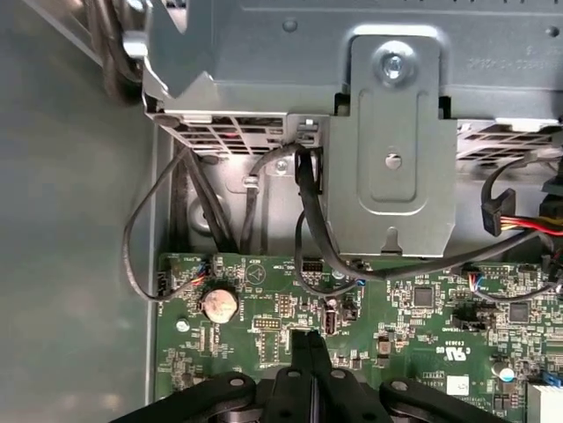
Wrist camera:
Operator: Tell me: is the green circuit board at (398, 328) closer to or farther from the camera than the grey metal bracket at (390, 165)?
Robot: farther
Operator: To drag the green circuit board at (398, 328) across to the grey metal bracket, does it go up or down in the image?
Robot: up
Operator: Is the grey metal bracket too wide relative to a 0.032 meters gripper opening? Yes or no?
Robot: yes
